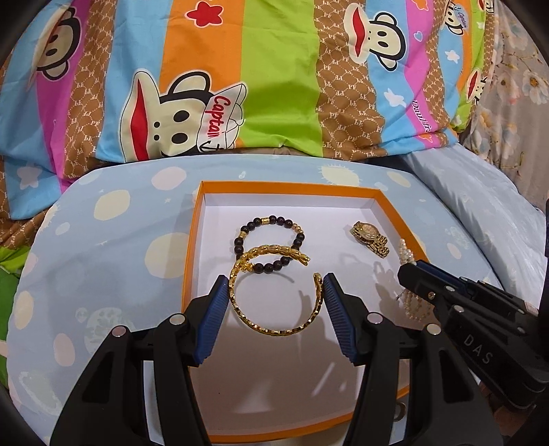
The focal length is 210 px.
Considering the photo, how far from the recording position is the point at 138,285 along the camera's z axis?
5.56 inches

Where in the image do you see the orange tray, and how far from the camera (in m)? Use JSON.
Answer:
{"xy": [388, 205], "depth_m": 0.222}

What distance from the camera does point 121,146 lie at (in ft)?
0.86

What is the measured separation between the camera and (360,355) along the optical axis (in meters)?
0.06

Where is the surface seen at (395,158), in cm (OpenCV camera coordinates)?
(26.5, -14.2, 39.4)

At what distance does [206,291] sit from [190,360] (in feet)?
0.30

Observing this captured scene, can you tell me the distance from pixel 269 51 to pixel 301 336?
41.2 cm

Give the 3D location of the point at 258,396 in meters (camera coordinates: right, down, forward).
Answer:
(-0.010, 0.111, 0.101)

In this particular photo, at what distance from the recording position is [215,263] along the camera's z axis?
16.8 cm

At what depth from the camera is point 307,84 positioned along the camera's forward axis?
320mm

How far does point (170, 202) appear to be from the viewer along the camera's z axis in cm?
21.2

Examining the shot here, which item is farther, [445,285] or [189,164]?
[189,164]

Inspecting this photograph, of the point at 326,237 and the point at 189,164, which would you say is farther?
the point at 189,164

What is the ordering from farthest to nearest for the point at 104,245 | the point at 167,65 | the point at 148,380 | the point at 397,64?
the point at 397,64
the point at 167,65
the point at 104,245
the point at 148,380

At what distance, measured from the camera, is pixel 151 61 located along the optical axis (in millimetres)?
211

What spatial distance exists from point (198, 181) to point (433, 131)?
0.64 meters

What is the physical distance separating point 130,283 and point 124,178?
6.62 inches

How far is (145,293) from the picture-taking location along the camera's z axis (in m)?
0.14

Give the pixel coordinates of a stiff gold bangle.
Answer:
(275, 292)
